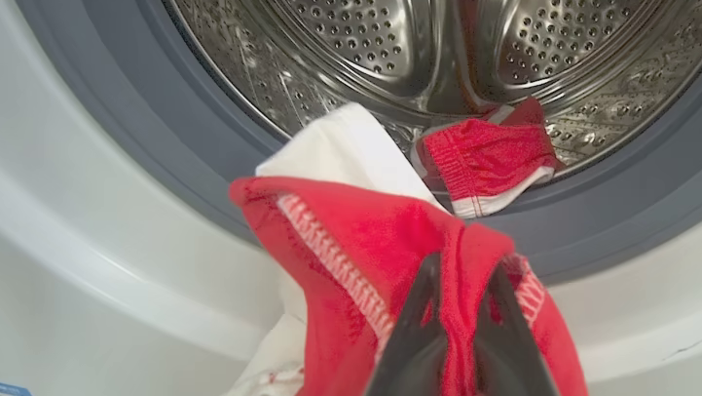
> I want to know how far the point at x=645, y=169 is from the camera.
8.9 inches
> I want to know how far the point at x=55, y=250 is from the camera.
11.2 inches
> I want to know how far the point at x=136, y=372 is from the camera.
13.6 inches
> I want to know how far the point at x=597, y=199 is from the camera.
9.6 inches
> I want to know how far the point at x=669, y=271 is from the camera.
9.1 inches
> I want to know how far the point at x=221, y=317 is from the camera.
12.3 inches
